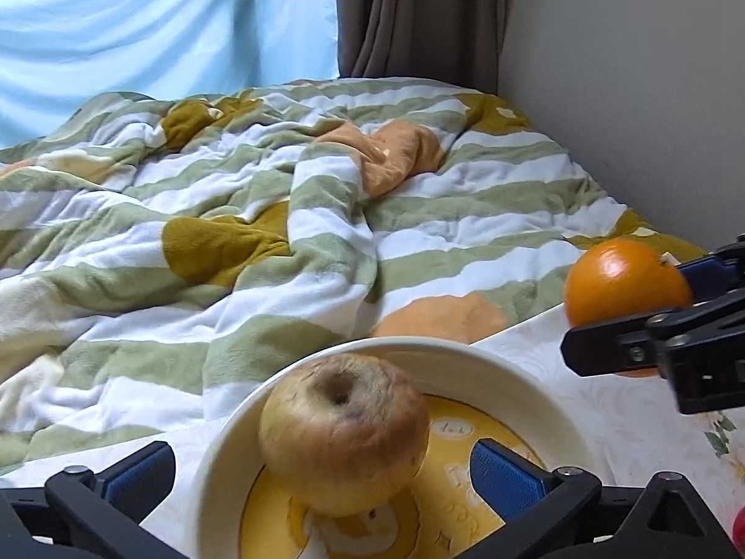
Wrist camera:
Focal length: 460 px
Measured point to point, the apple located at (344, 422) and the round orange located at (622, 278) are 116 millimetres apart.
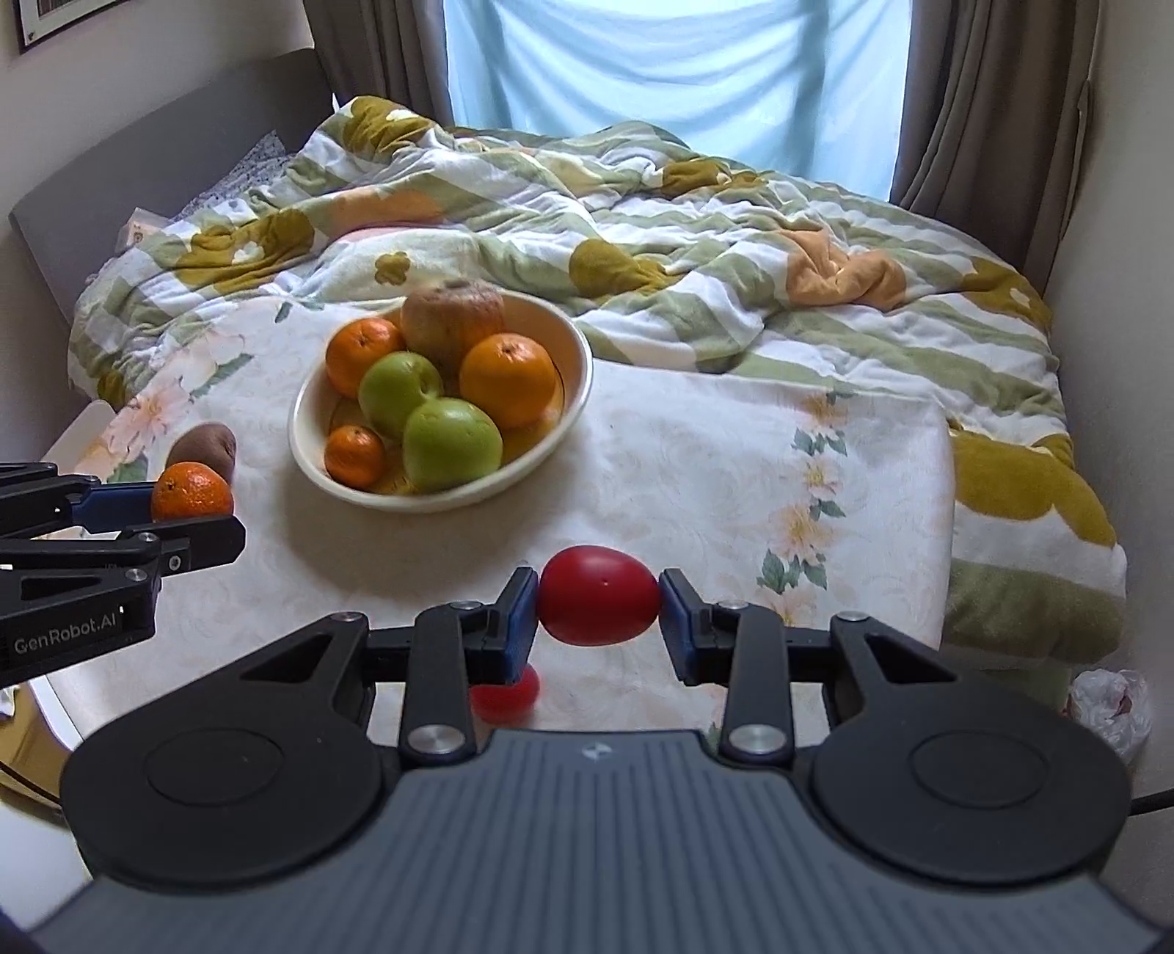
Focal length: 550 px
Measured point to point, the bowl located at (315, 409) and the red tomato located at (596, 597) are 282 millimetres apart.
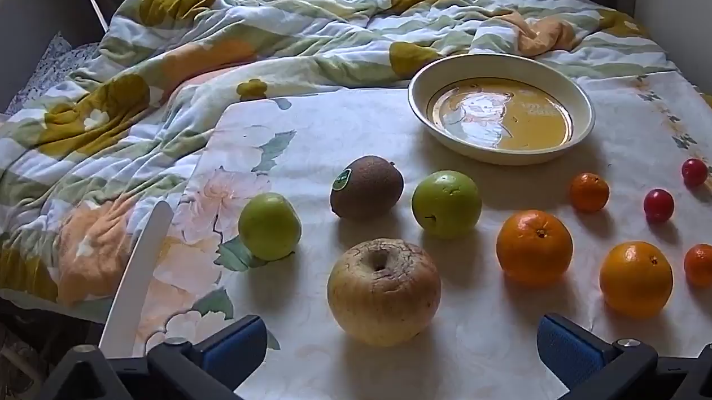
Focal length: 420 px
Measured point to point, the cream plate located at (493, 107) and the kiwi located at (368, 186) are 199 millimetres apart.
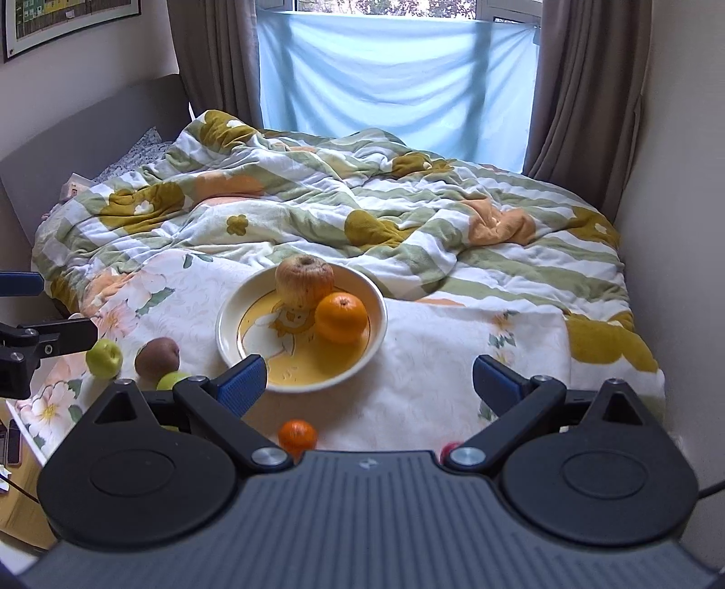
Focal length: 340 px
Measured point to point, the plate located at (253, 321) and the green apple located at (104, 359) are 201 millimetres apart.
